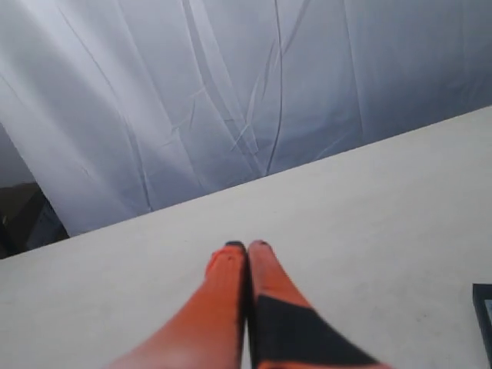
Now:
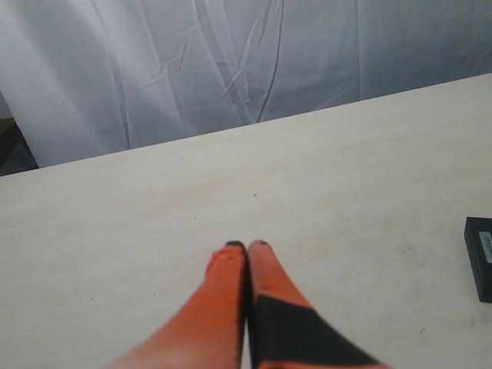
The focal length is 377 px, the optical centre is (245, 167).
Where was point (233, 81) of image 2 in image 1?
[241, 135]
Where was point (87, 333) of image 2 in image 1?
out of view
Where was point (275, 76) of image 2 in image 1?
[280, 125]
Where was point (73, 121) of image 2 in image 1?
[95, 186]
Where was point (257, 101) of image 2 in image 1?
[266, 149]
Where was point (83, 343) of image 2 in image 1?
out of view
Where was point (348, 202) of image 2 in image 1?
[362, 266]
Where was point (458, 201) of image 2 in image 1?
[465, 261]
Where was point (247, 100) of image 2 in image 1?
[256, 149]
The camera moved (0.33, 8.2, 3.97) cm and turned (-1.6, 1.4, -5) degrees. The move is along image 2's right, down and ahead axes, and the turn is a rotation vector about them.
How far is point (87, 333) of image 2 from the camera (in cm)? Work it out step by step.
Match in image 1: out of view, so can't triangulate
Depth: about 34.4 cm
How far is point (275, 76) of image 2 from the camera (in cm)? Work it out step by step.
Match in image 1: (280, 125)
Lens distortion: small
Corrected for the turn = (280, 125) rotated by (1.6, -1.4, 5) degrees = (275, 117)
Disparity in y = 117 - 76 = 41 px
Pixels from centre = 117 - 167 = -50 px
Depth = (focal length * move down - pixels from centre * move ahead) / disparity = (377 * 8.2 - (-50) * 3.97) / 41 = (3091.4 - (-198.5)) / 41 = 3289.9 / 41 = 80.2 cm
